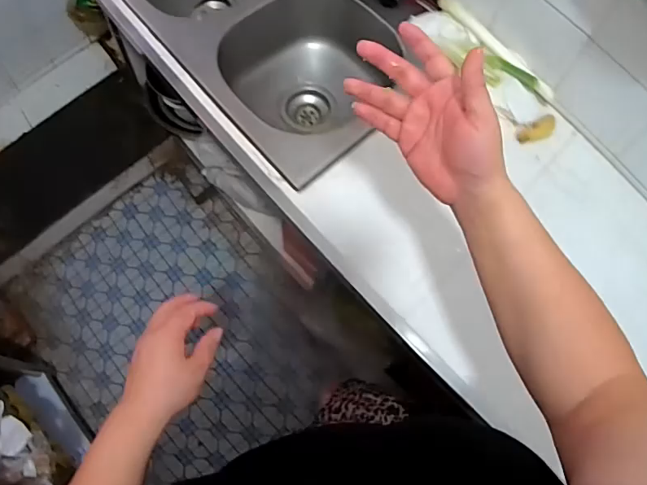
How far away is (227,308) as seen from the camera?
140.1cm

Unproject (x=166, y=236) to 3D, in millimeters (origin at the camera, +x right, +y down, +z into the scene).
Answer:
(-481, -11, 1503)

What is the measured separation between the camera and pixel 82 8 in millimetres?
1254

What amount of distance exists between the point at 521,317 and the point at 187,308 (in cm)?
30.2

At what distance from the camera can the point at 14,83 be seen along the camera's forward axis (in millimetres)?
1391

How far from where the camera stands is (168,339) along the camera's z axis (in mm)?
445

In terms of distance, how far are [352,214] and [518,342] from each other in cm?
36.8

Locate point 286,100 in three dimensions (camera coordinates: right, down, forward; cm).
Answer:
(-7.3, -27.4, 94.3)

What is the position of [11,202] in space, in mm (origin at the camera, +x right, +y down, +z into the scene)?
(-1011, -94, 1408)

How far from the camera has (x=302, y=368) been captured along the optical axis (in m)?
1.401

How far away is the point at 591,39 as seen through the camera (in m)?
0.618

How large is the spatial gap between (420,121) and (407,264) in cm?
30.8

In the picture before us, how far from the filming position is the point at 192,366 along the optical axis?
0.447 metres

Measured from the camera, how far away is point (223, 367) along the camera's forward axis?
4.513 feet

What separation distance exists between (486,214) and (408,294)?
0.308 meters

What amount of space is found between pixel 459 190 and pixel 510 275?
7.8cm

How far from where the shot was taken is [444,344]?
2.098 feet

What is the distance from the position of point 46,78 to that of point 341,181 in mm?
1349
